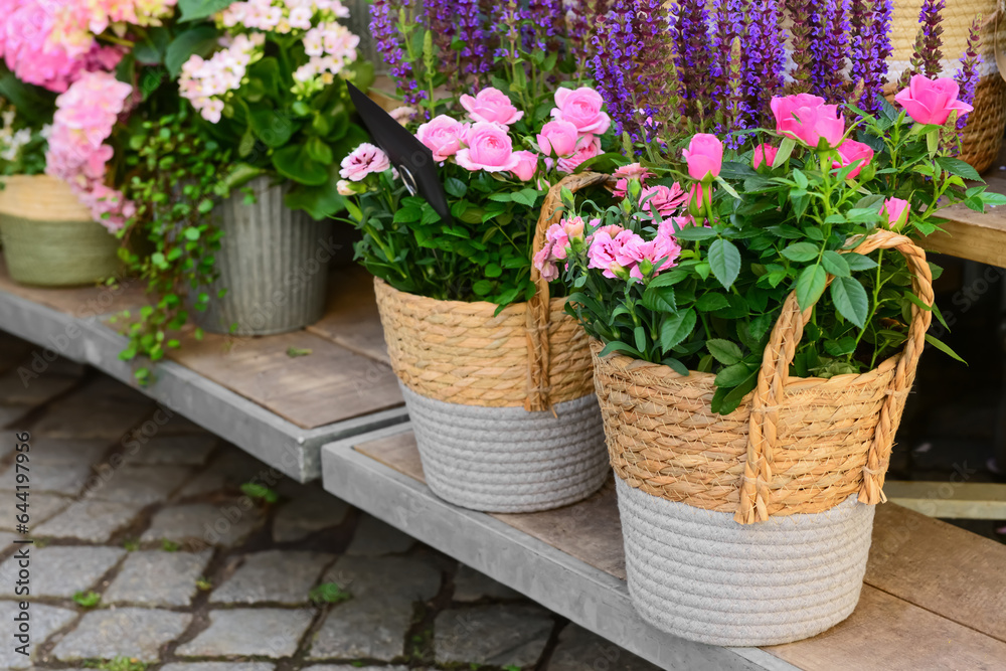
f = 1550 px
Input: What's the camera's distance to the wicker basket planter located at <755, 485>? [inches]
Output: 42.1 inches.
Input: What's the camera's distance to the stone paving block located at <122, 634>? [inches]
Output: 62.3 inches.
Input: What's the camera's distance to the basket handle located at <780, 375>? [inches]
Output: 40.6 inches.
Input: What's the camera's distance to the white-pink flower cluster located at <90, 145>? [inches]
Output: 69.3 inches.
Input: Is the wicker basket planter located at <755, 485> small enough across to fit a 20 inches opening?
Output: Yes.
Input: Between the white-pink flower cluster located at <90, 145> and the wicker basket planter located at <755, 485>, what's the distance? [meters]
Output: 0.996 meters.
